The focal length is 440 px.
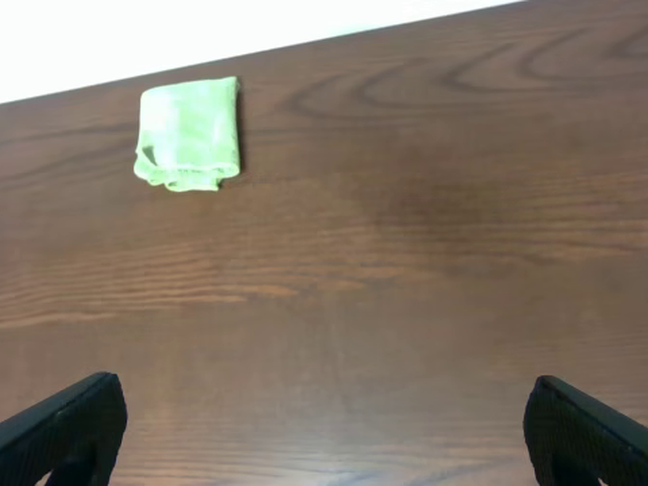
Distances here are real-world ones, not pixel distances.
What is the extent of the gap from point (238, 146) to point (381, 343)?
12.07 inches

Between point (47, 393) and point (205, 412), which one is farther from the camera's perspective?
point (47, 393)

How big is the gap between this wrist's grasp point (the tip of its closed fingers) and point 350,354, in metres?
0.37

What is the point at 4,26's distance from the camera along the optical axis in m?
0.58

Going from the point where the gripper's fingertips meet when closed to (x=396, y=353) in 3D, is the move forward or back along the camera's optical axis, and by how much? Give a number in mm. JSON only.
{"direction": "forward", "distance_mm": 352}

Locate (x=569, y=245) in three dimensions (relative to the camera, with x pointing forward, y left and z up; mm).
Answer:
(454, -254, -2)

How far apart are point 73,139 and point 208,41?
0.24m

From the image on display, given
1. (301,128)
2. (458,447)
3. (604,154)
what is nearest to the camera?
(458,447)

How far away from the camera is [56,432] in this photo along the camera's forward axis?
7.2cm

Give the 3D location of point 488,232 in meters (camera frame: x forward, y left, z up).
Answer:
(0.473, -0.176, 0.011)

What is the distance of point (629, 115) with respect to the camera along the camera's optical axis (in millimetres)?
491

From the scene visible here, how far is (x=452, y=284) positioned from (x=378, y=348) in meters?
0.10

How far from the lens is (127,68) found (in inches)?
25.73

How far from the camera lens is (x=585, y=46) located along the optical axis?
20.85 inches

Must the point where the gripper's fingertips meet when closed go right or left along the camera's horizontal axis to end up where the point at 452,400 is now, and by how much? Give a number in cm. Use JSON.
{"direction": "right", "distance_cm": 12.6}

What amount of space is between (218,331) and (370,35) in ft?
1.42

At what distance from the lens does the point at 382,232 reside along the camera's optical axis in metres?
0.49

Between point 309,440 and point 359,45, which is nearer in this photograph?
point 309,440

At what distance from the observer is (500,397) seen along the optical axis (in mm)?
417

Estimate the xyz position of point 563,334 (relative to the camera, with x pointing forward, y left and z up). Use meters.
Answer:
(0.426, -0.233, -0.089)

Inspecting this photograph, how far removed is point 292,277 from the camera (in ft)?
1.62

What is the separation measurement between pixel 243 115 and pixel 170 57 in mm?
168

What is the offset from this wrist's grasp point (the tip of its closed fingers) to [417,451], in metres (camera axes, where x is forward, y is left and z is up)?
(0.319, -0.091, -0.164)

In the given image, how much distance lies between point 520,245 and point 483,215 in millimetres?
49

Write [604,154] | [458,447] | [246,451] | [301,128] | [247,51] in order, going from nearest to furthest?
[458,447]
[246,451]
[604,154]
[301,128]
[247,51]

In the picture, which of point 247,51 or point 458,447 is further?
point 247,51

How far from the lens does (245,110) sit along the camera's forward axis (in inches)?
23.02
